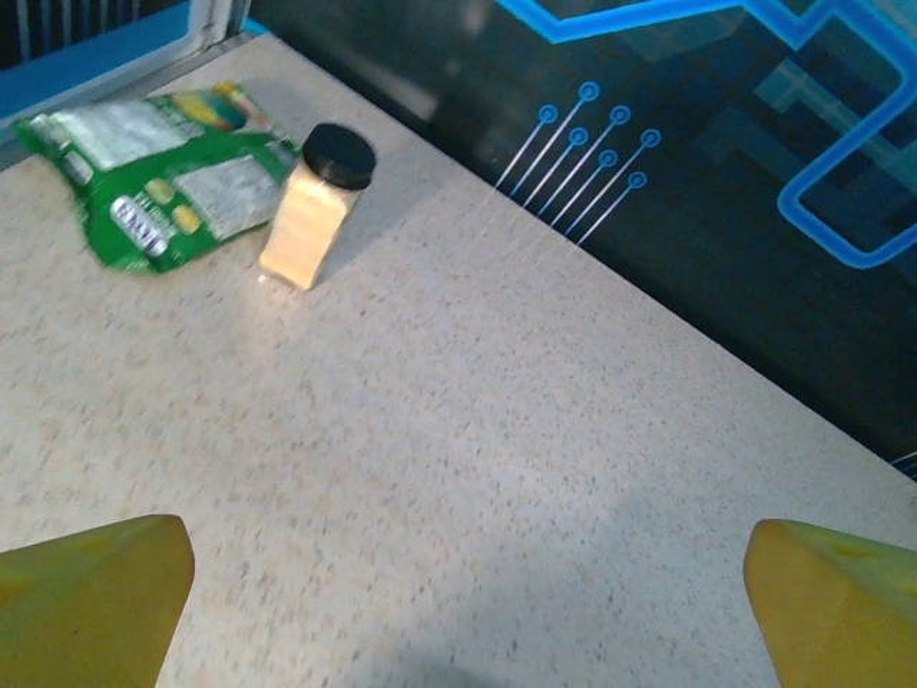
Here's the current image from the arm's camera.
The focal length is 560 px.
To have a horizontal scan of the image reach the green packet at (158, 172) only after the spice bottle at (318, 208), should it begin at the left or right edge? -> Right.
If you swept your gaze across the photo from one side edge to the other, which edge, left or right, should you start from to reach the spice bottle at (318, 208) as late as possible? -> Right.
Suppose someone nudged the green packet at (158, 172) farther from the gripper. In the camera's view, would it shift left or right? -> Left.
